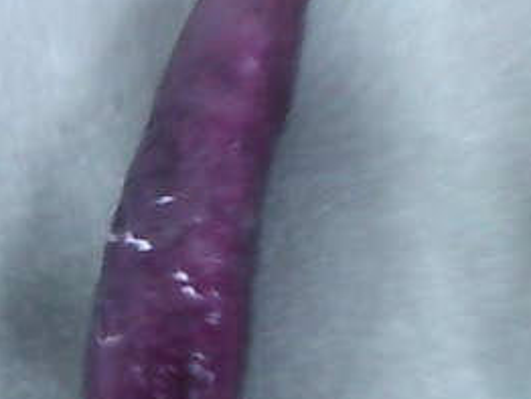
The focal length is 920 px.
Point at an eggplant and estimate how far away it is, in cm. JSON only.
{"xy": [195, 225], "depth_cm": 22.0}
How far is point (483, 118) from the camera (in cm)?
26.2
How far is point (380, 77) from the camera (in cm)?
26.7
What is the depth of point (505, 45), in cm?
26.8
